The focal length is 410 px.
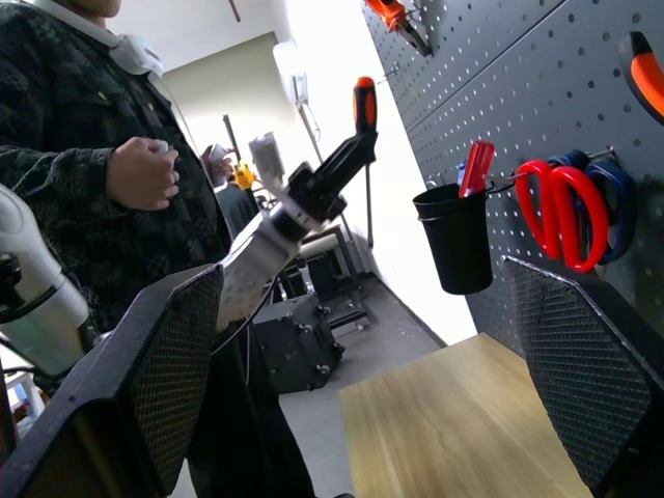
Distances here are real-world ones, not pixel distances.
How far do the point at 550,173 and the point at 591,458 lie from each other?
0.276m

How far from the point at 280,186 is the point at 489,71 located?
0.242 meters

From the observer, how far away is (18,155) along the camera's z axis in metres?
0.566

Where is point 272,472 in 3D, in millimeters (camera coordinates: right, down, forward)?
(-127, 503, 905)

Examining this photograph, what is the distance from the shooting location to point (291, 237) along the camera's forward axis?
0.458 meters

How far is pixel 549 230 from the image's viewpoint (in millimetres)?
328

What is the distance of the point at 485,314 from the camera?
2.395 feet

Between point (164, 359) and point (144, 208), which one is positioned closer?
point (164, 359)

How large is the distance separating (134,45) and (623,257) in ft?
3.114

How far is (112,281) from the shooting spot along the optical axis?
28.28 inches

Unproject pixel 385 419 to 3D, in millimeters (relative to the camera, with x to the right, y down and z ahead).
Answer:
(87, 265, 627)

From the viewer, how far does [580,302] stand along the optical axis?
2.85 inches

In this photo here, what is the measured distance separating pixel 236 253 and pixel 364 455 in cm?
33.0

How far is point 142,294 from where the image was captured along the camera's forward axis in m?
0.078

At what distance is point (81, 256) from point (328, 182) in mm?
523

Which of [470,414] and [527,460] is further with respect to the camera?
[470,414]

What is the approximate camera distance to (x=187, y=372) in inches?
3.01

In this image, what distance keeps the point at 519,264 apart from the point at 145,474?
0.087 metres

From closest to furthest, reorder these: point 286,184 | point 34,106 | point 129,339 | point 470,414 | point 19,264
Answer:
point 129,339 < point 19,264 < point 286,184 < point 470,414 < point 34,106

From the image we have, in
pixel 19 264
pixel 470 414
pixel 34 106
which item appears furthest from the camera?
pixel 34 106

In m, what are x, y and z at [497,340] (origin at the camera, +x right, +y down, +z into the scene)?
(0.296, 0.164, 0.715)

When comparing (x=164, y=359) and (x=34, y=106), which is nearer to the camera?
(x=164, y=359)

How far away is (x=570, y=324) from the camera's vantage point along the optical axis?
2.97 inches
